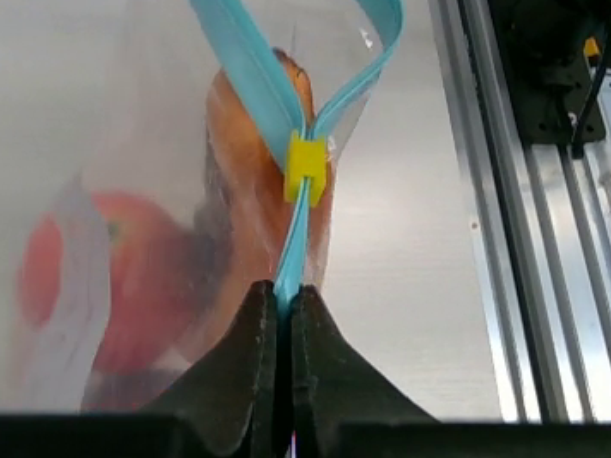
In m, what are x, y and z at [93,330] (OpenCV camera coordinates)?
(-0.122, 0.058, 0.383)

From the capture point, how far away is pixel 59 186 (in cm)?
42.9

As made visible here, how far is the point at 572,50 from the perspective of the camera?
51.6 cm

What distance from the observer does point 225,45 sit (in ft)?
0.517

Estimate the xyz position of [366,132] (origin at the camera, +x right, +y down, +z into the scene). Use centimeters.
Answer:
(4.4, -7.0, 48.7)

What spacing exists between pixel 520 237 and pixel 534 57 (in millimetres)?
153

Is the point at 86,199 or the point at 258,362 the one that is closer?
the point at 258,362

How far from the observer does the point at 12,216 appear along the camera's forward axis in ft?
1.364

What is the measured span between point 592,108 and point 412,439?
54.9 centimetres

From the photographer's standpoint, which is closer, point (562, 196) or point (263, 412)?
point (263, 412)

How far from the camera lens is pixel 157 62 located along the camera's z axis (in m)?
0.471

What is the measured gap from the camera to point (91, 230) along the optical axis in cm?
41.1

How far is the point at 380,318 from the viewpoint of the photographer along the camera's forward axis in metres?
0.434

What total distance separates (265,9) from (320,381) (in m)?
0.460

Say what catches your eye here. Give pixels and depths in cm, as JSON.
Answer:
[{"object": "yellow slider", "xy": [306, 167], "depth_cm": 14.5}, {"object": "zipper", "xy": [234, 40], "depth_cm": 15.6}]

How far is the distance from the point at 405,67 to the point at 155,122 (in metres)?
0.198

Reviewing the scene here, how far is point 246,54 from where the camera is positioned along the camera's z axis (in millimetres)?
156

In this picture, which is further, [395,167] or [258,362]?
[395,167]
